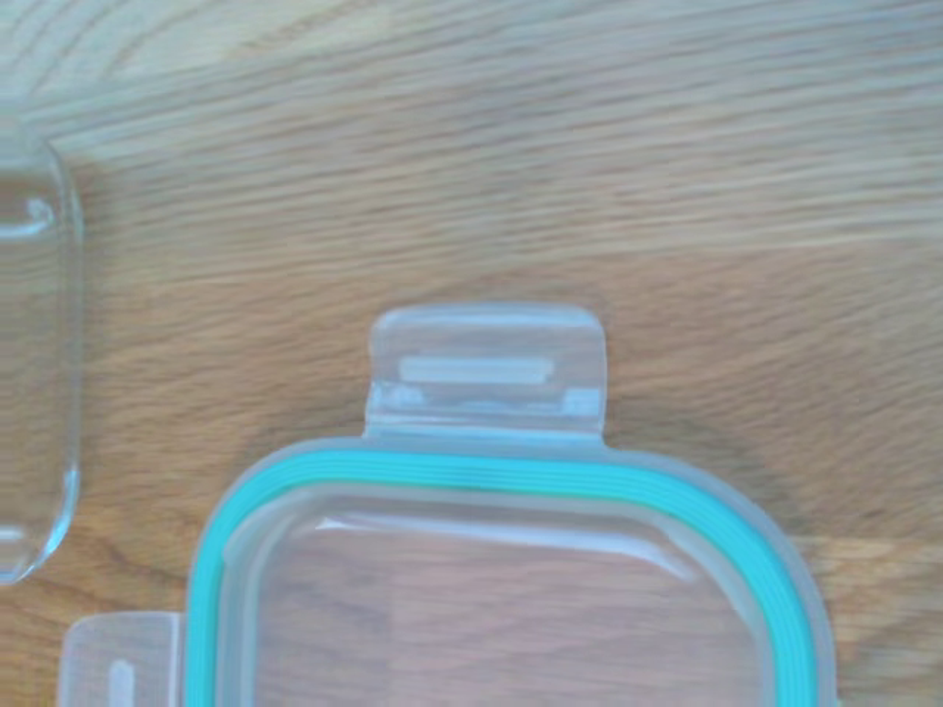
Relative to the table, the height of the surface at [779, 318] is 0.0 centimetres.
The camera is 16.6 centimetres above the table.
